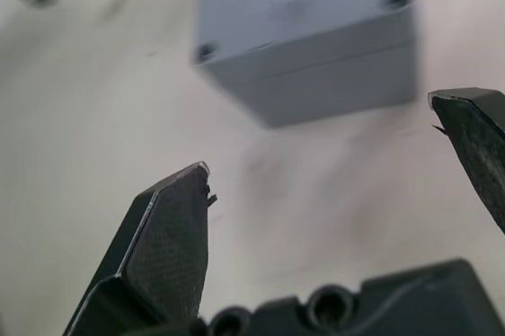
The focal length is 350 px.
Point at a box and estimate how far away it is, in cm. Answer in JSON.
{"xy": [301, 17], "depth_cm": 10.5}
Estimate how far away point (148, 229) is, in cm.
7.1
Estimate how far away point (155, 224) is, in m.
0.074
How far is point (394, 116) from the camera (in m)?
0.137
